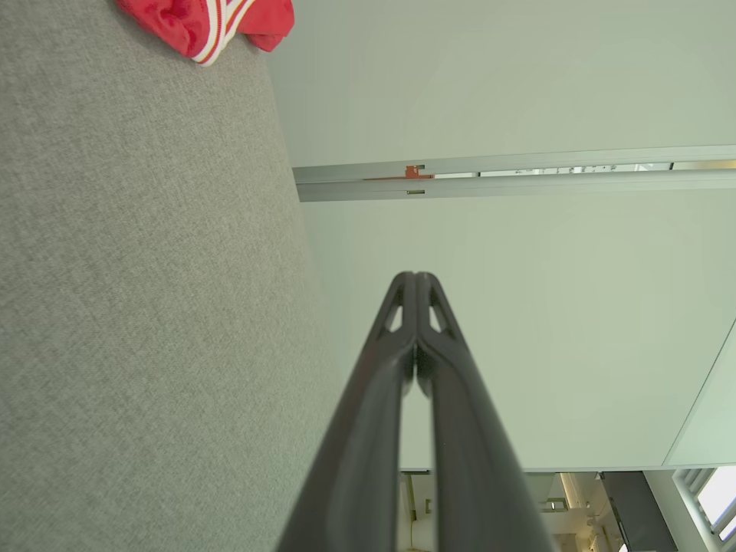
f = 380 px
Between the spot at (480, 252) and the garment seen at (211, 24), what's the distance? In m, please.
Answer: The segment joining the spot at (480, 252) and the garment seen at (211, 24) has a length of 0.660 m.
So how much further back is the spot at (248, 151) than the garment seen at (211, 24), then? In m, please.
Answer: The offset in depth of the spot at (248, 151) relative to the garment seen at (211, 24) is 0.086 m.
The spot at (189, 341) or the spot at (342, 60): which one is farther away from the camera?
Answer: Comparing the spot at (342, 60) and the spot at (189, 341), the more distant object is the spot at (342, 60).
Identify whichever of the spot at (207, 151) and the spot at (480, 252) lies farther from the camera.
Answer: For the spot at (207, 151) versus the spot at (480, 252), the deeper object is the spot at (480, 252).
